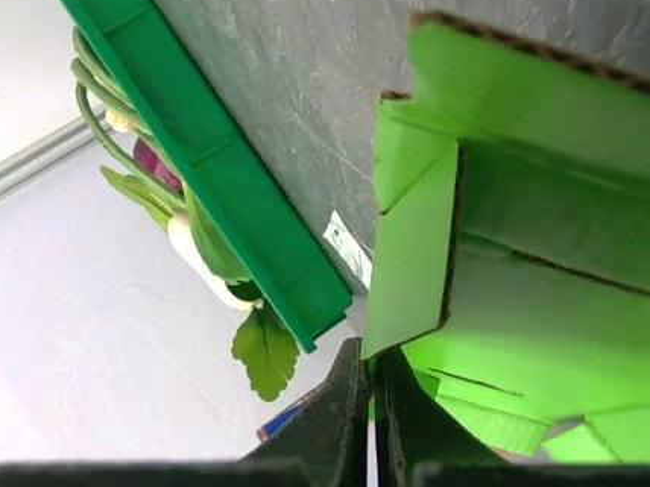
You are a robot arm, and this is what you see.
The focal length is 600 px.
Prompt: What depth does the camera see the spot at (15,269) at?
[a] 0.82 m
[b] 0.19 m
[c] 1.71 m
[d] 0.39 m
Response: a

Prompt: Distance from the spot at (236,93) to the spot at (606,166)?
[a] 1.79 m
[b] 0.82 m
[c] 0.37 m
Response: c

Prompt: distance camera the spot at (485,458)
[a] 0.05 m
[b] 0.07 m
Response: b

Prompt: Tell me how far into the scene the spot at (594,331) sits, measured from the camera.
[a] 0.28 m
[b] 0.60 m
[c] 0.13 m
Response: c

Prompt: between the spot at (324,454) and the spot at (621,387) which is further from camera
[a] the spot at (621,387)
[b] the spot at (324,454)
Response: a

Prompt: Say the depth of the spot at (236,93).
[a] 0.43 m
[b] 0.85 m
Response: a

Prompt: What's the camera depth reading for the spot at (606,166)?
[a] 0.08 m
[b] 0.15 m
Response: a

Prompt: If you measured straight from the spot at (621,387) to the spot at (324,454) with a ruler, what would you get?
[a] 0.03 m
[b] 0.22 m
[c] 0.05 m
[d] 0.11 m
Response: d

